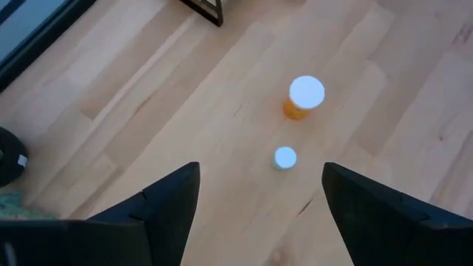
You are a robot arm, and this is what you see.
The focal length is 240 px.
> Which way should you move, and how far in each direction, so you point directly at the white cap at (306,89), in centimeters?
Move 7.6 cm to the right and 0.6 cm up.
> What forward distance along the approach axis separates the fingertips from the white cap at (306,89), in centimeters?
Approx. 21.3 cm.
